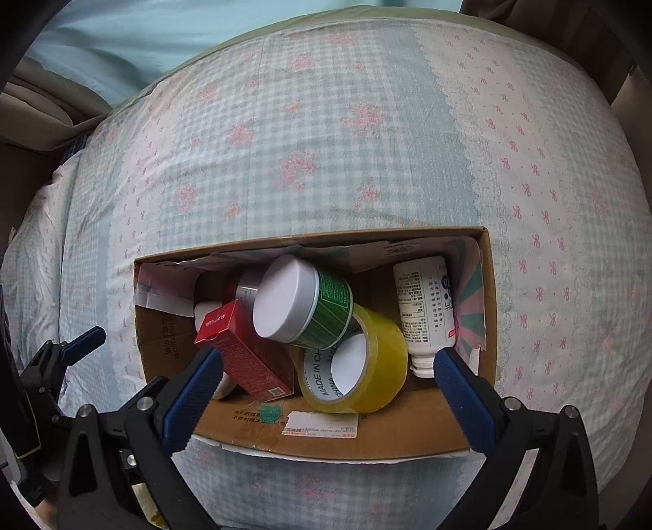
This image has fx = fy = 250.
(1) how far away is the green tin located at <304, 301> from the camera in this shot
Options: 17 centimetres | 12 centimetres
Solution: 17 centimetres
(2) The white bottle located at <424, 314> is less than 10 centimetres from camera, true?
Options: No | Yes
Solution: No
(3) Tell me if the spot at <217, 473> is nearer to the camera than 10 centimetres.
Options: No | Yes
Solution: No
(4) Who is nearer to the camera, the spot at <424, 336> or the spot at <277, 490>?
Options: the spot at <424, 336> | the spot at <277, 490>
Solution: the spot at <424, 336>
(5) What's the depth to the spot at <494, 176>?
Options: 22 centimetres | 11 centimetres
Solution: 22 centimetres
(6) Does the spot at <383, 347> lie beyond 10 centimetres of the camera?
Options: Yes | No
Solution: Yes
